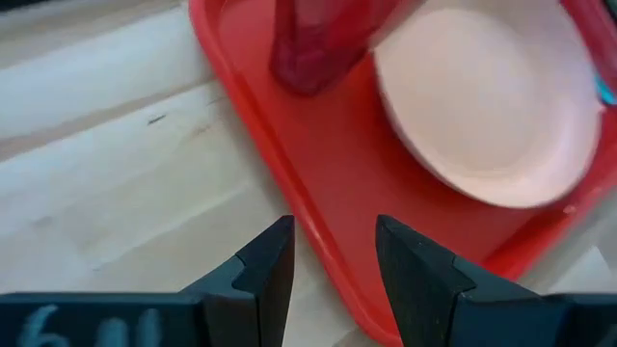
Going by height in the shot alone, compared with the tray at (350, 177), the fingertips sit lower.
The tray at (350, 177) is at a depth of 26 centimeters.
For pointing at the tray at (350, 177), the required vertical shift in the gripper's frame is down.
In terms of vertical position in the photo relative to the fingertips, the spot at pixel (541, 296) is further down.
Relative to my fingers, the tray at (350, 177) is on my right.
